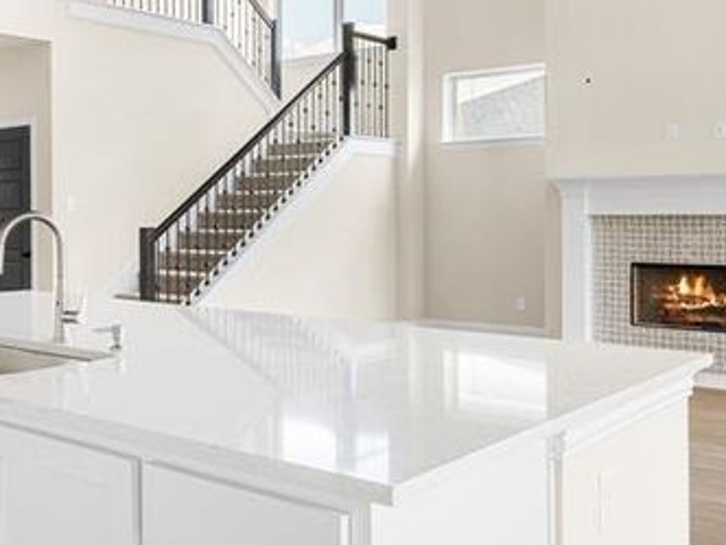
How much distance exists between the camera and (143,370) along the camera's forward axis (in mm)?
2257

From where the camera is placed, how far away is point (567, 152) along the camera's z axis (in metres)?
8.41

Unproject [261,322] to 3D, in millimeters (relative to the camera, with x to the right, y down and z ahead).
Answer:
(-336, 162, 3156)

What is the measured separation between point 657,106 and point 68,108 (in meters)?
4.65

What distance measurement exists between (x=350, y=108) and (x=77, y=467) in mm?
7950

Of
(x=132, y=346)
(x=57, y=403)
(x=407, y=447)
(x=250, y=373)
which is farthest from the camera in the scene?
(x=132, y=346)

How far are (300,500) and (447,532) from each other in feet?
0.91

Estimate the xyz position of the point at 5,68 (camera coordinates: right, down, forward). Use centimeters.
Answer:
(-299, -169, 797)

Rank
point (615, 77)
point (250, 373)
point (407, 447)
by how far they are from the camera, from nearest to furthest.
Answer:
point (407, 447) → point (250, 373) → point (615, 77)

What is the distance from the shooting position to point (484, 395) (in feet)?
6.62

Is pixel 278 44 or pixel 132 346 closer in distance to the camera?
pixel 132 346

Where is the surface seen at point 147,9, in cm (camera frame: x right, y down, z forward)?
(-191, -230, 852)

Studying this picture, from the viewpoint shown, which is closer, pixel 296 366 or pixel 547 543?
pixel 547 543

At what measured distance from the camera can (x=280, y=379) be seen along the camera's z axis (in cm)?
215

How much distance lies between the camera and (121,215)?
8333 millimetres

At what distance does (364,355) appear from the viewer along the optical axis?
2.49 m

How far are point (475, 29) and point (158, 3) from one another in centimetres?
313

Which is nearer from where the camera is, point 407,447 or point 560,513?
point 407,447

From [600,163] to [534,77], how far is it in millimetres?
1750

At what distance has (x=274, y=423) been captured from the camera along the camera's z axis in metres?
1.71

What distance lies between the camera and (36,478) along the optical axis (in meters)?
1.95

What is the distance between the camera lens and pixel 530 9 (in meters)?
9.57

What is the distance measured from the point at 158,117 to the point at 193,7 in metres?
1.25
